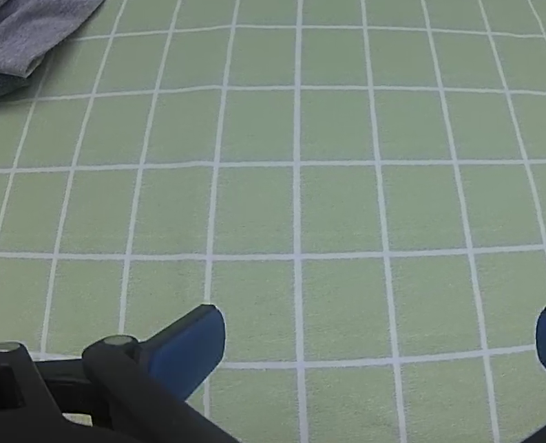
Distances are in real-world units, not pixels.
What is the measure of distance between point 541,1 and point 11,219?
358 mm

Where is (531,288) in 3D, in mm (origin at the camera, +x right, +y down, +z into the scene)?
(116, 32, 212)

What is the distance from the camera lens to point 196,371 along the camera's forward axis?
11.8 cm

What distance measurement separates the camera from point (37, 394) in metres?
0.080

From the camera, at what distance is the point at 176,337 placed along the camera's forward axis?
0.368 feet

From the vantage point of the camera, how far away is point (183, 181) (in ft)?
0.813

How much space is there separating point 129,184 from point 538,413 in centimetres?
21.7

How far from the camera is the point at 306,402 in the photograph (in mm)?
199

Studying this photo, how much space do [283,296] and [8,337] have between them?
13.4 cm

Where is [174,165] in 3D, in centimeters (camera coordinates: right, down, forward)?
(-5.0, -2.7, 25.2)

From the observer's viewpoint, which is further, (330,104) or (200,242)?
(330,104)

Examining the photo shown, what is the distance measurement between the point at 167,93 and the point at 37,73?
3.74 inches

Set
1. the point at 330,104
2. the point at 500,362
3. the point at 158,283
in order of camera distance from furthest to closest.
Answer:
the point at 330,104, the point at 158,283, the point at 500,362

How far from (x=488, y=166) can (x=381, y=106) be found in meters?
0.064

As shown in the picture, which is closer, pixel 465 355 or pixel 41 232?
pixel 465 355

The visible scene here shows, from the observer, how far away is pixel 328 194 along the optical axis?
24.0cm

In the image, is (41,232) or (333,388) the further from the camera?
(41,232)

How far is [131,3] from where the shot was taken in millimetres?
310

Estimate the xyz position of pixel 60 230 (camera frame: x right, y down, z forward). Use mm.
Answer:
(-106, 6, 240)

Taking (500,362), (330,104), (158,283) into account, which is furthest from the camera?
(330,104)

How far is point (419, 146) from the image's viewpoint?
0.815 feet

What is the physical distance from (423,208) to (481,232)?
30 mm

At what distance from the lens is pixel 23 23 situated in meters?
0.273
